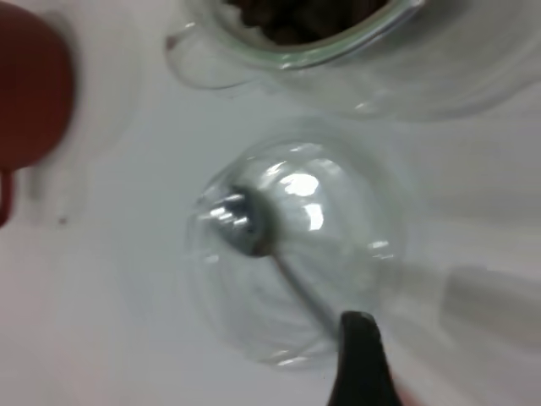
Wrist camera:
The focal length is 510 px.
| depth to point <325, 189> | 19.4 cm |
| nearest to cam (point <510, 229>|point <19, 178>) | Point <510, 229> |
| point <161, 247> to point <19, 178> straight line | 13.4 cm |
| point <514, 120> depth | 15.5 cm |
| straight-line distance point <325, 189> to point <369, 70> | 4.6 cm |
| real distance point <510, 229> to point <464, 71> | 5.1 cm |
